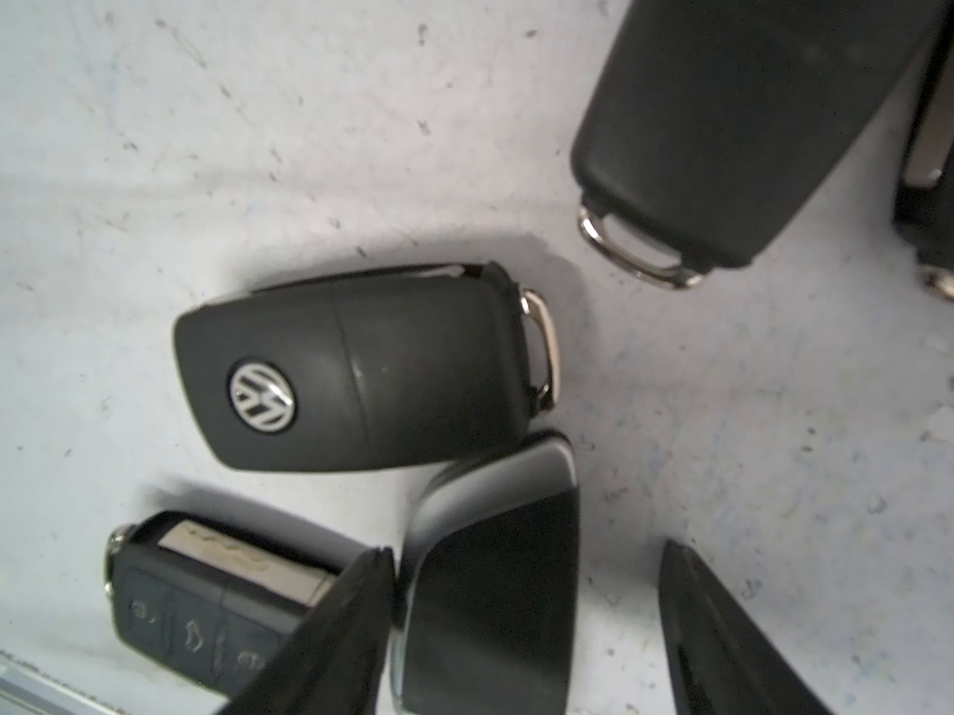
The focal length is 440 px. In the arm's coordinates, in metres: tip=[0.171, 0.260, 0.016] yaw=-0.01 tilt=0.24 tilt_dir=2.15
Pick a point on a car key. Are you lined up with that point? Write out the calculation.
Car key: at (494, 582)
Spot straight below the gripper: (534, 572)
Gap right in the image ≈ -0.006 m
Gap up in the image ≈ 0.008 m, ignoring height (the point only appears below the landing spot because of the viewpoint)
Image right, in the arm's axes = (cos(yaw), sin(yaw)) = (cos(-0.01), sin(-0.01)) = (1.000, -0.010)
Image up, in the arm's axes = (-sin(yaw), cos(yaw)) = (0.010, 1.000)
Move = gap right * image right + gap up * image up = -0.006 * (1.000, -0.010) + 0.008 * (0.010, 1.000) = (-0.006, 0.008) m
New position = tip + move = (0.171, 0.260) + (-0.006, 0.008) = (0.165, 0.268) m
Distance to move = sqrt((-0.006)^2 + 0.008^2) = 0.010 m
Lined up (within 0.02 m)? 0.010 < 0.02, so yes
